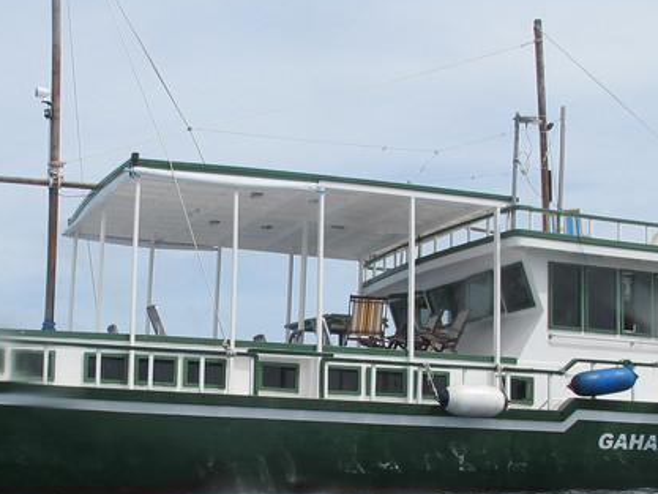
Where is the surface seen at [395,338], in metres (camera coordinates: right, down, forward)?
(1.10, 1.56, 17.86)

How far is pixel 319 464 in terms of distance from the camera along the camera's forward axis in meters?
13.9

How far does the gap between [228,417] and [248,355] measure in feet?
3.15

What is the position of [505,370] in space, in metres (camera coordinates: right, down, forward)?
(2.54, 1.80, 15.47)

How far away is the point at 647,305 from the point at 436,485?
526 cm

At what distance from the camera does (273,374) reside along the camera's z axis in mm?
14258

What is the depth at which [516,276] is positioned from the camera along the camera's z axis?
16.9 meters

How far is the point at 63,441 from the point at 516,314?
302 inches

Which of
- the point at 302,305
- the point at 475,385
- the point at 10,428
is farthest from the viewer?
the point at 302,305

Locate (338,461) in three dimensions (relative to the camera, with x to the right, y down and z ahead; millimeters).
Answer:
(121, 2893, 14030)

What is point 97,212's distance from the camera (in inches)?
642

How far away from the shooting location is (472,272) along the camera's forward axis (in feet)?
58.4

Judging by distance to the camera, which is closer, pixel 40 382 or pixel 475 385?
pixel 40 382

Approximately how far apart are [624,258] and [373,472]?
580 cm

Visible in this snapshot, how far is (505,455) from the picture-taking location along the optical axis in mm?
15082

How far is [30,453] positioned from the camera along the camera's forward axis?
41.4ft

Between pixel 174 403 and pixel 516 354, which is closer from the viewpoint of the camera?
pixel 174 403

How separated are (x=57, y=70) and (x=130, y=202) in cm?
480

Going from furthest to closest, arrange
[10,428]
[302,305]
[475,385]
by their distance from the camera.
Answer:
[302,305] → [475,385] → [10,428]

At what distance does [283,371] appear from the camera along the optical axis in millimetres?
14321

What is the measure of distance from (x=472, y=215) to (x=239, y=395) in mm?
5281

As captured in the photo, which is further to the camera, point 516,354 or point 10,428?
point 516,354

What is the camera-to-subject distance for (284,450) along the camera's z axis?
13.8 meters
